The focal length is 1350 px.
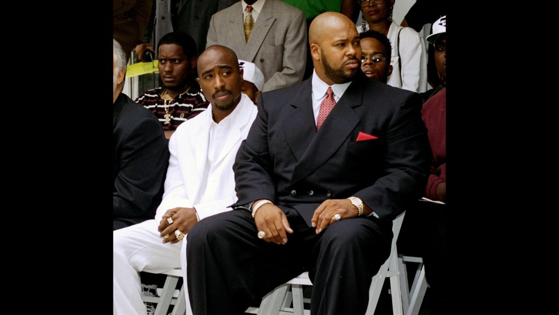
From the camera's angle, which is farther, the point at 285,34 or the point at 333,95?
the point at 285,34

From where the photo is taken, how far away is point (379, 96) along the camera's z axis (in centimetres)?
671

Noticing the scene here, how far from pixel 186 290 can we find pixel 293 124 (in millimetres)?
1055

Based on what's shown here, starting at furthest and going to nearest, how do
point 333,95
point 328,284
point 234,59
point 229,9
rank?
1. point 229,9
2. point 234,59
3. point 333,95
4. point 328,284

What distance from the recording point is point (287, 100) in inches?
278

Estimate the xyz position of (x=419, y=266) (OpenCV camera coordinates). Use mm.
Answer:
(833, 649, 8023)

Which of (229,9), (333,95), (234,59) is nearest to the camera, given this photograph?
(333,95)

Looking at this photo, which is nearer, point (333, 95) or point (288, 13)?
point (333, 95)

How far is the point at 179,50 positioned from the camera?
9.94 meters

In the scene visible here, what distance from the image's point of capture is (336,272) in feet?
18.3

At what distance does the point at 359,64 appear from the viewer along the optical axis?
6977 millimetres

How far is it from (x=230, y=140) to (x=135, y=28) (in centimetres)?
295

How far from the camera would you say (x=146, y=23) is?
1095cm

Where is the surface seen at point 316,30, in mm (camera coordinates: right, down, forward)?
(199, -680, 7219)

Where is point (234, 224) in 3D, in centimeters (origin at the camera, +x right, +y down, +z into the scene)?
(-21, 31, 632)

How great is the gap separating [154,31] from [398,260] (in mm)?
4906

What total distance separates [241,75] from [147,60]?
2.05 meters

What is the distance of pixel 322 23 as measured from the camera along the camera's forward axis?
7176 millimetres

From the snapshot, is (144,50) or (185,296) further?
(144,50)

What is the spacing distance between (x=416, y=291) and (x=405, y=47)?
2389mm

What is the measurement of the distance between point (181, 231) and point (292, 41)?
3003 millimetres

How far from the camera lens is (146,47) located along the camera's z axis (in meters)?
11.0

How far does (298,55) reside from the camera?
9.78 m
